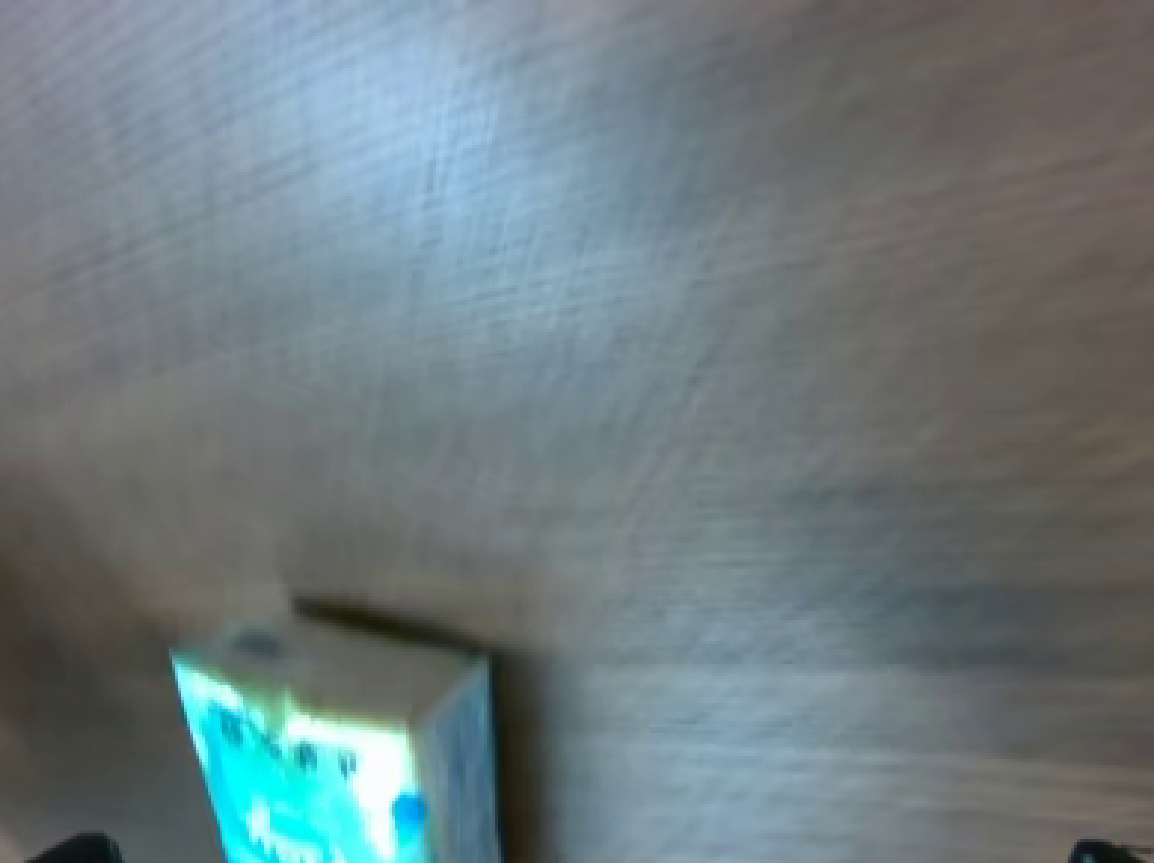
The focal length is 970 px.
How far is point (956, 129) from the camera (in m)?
0.099
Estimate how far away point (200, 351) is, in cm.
16.9
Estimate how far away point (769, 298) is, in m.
0.116
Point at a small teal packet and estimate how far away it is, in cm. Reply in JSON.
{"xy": [336, 710], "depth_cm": 14.9}
